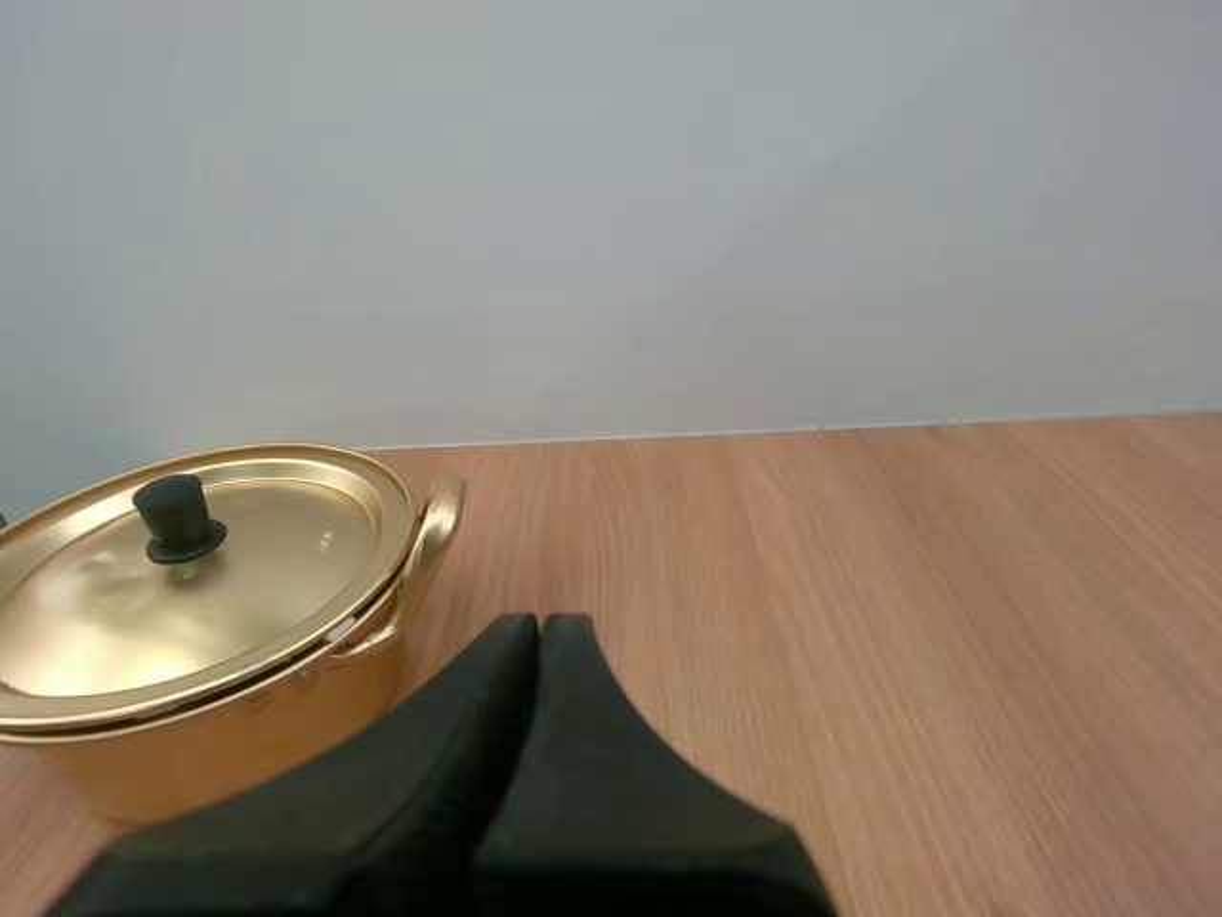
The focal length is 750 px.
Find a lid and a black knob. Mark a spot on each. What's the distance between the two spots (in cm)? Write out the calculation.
Lid: at (155, 606), depth: about 25.6 cm
Black knob: at (172, 505), depth: about 26.3 cm
Gap in the image plane: about 3.5 cm
Depth gap = 26.3 - 25.6 = 0.7 cm
Straight-line distance = sqrt(gap in the image plane^2 + depth gap^2) = sqrt(3.5^2 + 0.7^2) = 3.6 cm
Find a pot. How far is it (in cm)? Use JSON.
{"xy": [205, 610], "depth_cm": 25.2}
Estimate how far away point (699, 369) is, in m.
0.481
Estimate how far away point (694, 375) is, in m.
0.483
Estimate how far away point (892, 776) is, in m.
0.263
